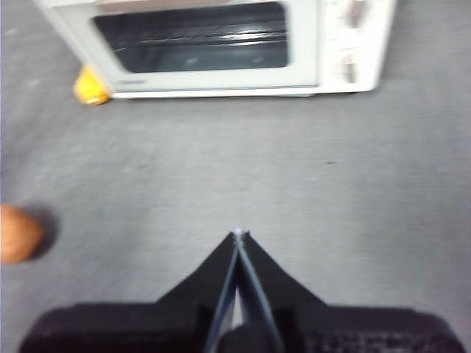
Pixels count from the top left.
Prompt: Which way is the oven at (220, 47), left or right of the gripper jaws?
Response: Left.

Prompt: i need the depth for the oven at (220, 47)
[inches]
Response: I'd say 15.2 inches.

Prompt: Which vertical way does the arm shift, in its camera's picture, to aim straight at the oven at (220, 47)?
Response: It's up.

